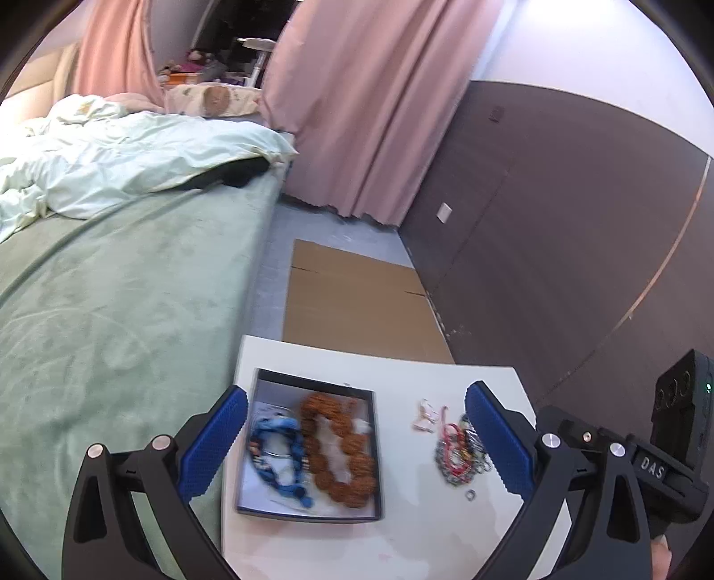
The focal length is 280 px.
> For this image, determine the depth of the point at (x=252, y=209).
a. 79.6 cm b. 53.8 cm
b
> The point at (x=454, y=215) is it farther from camera than the point at (x=386, y=216)?
a. Yes b. No
b
> Depth reading at the point at (x=188, y=350)?
a. 25.8 cm b. 13.6 cm
a
> From where this photo was taken, how far away is the point at (x=334, y=172)?
a. 246.6 cm b. 147.1 cm c. 413.4 cm
b
> State how much farther from the camera the point at (x=539, y=249) is than the point at (x=292, y=424).
a. 36.2 cm b. 56.1 cm
b
> Using depth, how far is the point at (x=334, y=172) from the point at (x=252, y=209)?
a. 70.0 cm b. 109.9 cm c. 28.4 cm d. 44.6 cm
b
